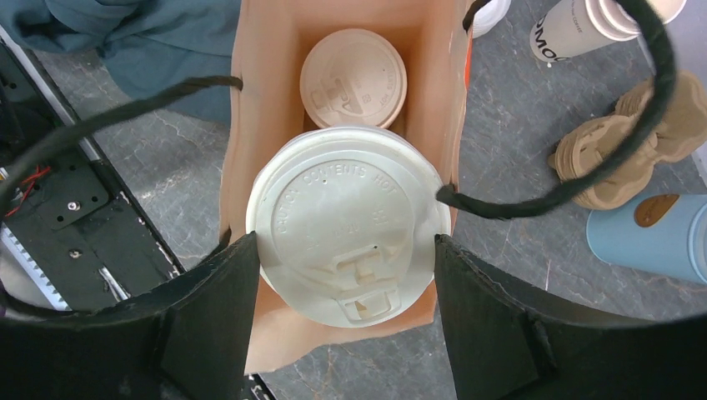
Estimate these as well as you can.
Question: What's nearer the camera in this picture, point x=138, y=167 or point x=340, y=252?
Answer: point x=340, y=252

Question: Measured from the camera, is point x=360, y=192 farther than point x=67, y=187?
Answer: no

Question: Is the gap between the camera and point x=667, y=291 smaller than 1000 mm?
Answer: yes

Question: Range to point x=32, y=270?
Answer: around 389 mm

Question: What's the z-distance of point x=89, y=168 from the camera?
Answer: around 390 mm

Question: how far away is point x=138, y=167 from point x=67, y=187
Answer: around 72 mm

